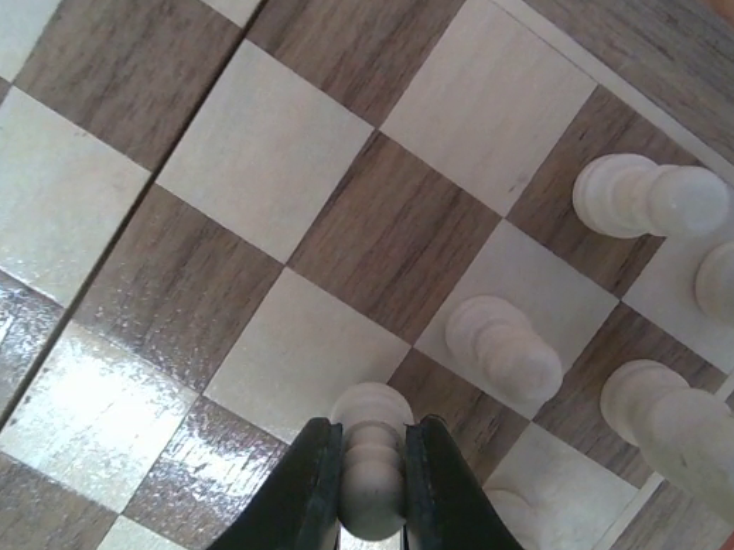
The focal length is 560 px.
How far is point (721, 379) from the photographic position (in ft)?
0.38

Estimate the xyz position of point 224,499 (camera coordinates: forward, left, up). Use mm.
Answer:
(114, 29, -45)

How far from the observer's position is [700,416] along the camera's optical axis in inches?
3.51

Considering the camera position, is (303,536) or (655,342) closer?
(303,536)

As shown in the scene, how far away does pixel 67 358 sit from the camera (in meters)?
0.11

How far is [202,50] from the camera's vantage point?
0.316 ft

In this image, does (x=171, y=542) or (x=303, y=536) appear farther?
(x=171, y=542)

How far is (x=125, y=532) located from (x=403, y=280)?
0.250 feet

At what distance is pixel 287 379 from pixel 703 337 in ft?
0.28

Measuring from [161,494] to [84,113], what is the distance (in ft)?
0.24

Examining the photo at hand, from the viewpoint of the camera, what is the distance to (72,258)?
4.02 inches

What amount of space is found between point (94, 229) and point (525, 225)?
3.18 inches

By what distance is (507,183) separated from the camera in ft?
0.34

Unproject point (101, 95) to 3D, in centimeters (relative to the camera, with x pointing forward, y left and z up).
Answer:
(9.7, 4.7, 3.2)

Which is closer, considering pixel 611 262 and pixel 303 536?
pixel 303 536

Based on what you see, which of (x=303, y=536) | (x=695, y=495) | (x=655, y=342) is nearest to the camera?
(x=303, y=536)

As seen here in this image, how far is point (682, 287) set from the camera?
0.363 ft

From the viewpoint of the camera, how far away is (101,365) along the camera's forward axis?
0.11m

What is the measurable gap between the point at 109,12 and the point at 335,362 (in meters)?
0.07

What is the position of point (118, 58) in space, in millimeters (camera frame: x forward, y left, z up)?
(96, 44, 38)

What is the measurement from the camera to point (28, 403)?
0.11 m

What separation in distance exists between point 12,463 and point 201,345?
44mm

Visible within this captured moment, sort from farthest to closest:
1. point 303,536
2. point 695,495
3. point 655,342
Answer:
point 655,342
point 695,495
point 303,536
